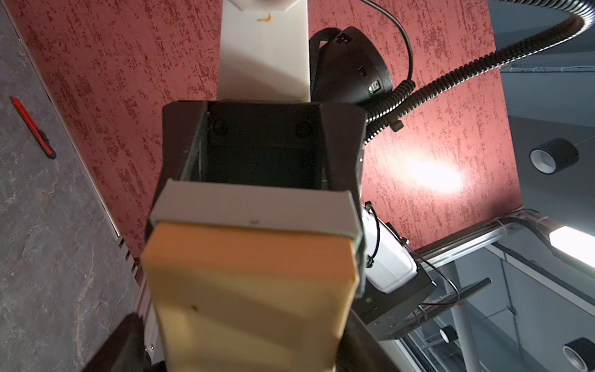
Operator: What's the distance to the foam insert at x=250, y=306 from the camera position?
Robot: approx. 7.6 cm
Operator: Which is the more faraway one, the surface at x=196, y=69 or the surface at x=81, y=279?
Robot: the surface at x=196, y=69
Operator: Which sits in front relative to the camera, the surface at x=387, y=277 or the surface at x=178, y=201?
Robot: the surface at x=178, y=201
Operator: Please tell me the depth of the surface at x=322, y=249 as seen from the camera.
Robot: approx. 7.5 cm
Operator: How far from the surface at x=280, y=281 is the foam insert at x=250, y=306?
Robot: approx. 1.1 cm
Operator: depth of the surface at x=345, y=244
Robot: approx. 7.6 cm
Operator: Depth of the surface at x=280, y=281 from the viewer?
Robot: approx. 7.1 cm
